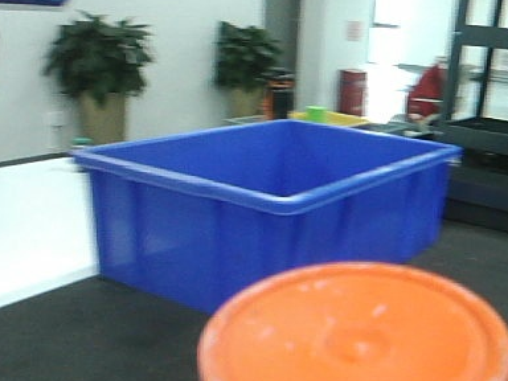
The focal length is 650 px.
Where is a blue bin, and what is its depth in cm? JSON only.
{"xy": [270, 212], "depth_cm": 67.0}
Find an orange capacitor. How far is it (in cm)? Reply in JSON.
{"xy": [355, 352], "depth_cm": 9.2}
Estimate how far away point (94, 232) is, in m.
0.823
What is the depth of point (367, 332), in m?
0.096
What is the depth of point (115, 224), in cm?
83.5
